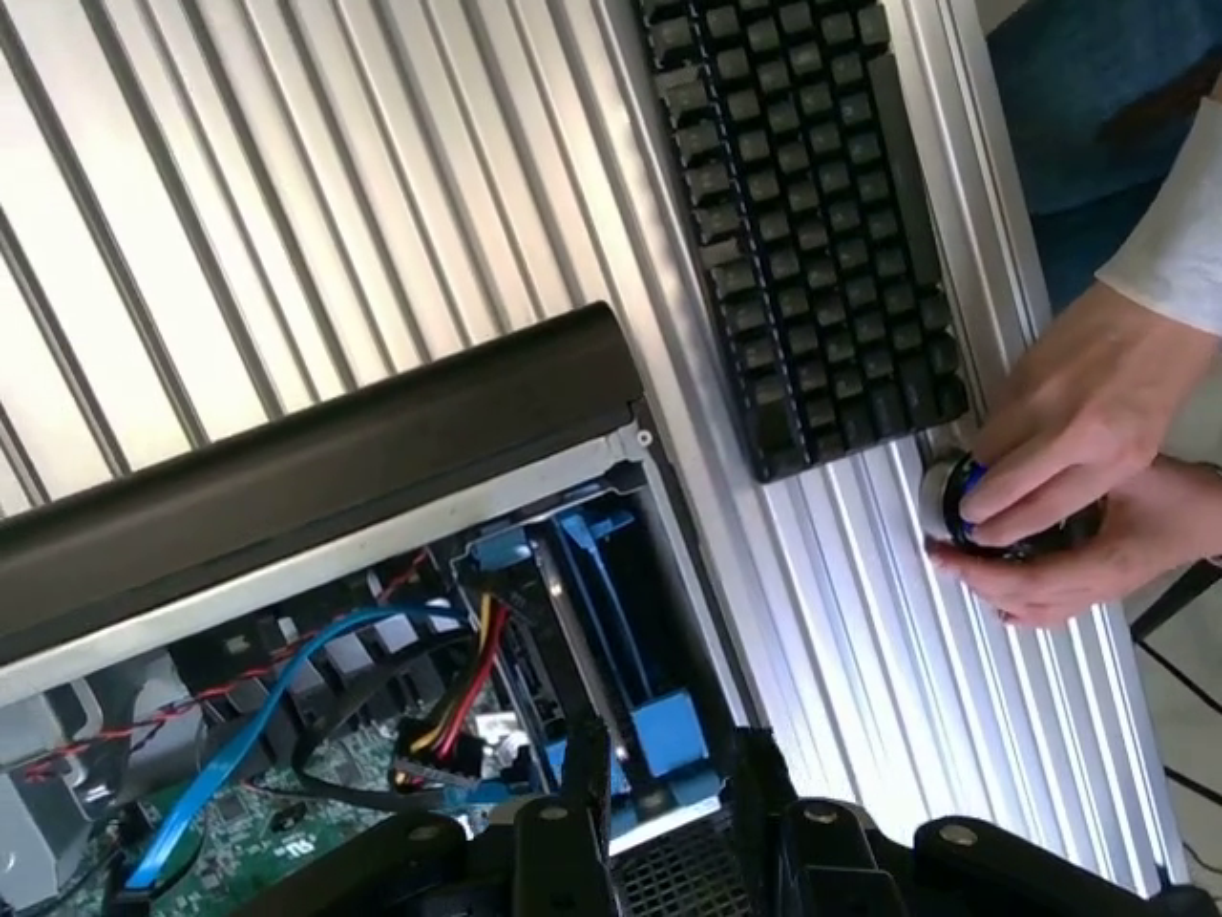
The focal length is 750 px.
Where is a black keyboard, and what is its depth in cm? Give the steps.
Position in the image: (778, 90)
Opposite edges: (697, 242), (922, 191)
Size in pixels = sqrt((922 - 697)**2 + (242 - 191)**2) = 231 px
Actual size ~ 11.8 cm
Distance = focal length * actual size / size in pixels = 750 * 11.8 / 231 = 38.3 cm
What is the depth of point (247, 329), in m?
0.368
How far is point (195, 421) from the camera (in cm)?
37.0
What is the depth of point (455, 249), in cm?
37.8
